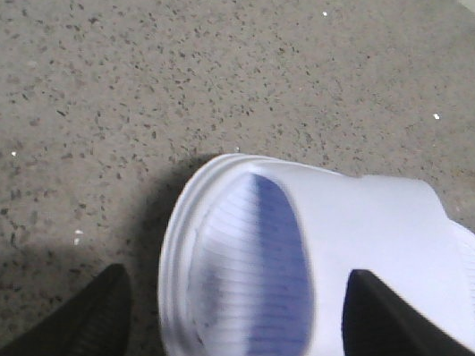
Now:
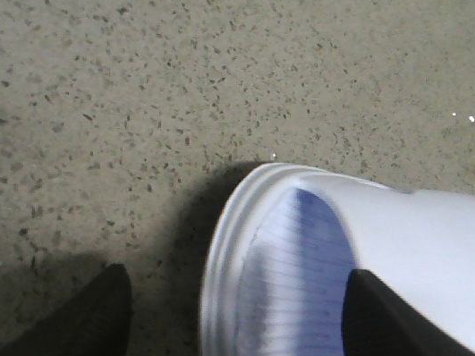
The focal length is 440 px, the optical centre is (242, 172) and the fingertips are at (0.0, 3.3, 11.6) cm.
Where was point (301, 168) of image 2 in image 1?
[259, 157]
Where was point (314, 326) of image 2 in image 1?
[272, 297]
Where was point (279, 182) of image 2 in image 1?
[234, 168]
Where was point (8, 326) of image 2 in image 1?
out of view
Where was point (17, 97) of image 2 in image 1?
out of view
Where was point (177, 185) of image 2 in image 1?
[145, 174]
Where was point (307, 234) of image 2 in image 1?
[264, 217]
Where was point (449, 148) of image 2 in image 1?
[412, 143]
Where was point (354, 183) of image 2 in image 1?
[304, 169]
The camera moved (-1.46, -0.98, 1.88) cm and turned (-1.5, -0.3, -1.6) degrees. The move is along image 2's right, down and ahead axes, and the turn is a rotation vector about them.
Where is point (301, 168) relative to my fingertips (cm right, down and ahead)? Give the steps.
In image 1: (259, 157)
Lens distortion: small
Without the rotation = (259, 157) rotated by (1.5, 0.3, 1.6) degrees = (262, 146)
Parallax in x = 262 - 301 = -39 px
Pixels from centre = 262 - 242 = 20 px
Depth = (focal length · move right - pixels from centre · move ahead) / parallax = (440 · (-1.46) - 20 · 1.88) / (-39) = (-642.4 - 37.6) / (-39) = -680 / (-39) = 17.4 cm
Right of the camera = (x - centre x) · depth / focal length = (301 - 242) · 17.4 / 440 = 2.3 cm
Down from the camera = (y - centre y) · depth / focal length = (168 - 172) · 17.4 / 440 = -0.2 cm
From the fingertips = (right, down, depth) - fingertips = (2.3, -0.2, 17.4) - (0.0, 3.3, 11.6) = (2.3, -3.5, 5.8) cm
Is that point where the fingertips would close? no
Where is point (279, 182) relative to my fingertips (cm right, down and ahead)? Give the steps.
In image 1: (234, 168)
Lens distortion: small
Without the rotation = (234, 168) rotated by (1.5, 0.3, 1.6) degrees = (237, 156)
Parallax in x = 237 - 279 = -42 px
Pixels from centre = 237 - 242 = -5 px
Depth = (focal length · move right - pixels from centre · move ahead) / parallax = (440 · (-1.46) - (-5) · 1.88) / (-42) = (-642.4 - (-9.4)) / (-42) = -633 / (-42) = 15.1 cm
Right of the camera = (x - centre x) · depth / focal length = (279 - 242) · 15.1 / 440 = 1.3 cm
Down from the camera = (y - centre y) · depth / focal length = (182 - 172) · 15.1 / 440 = 0.3 cm
From the fingertips = (right, down, depth) - fingertips = (1.3, 0.3, 15.1) - (0.0, 3.3, 11.6) = (1.3, -3.0, 3.5) cm
Is that point where the fingertips would close? no
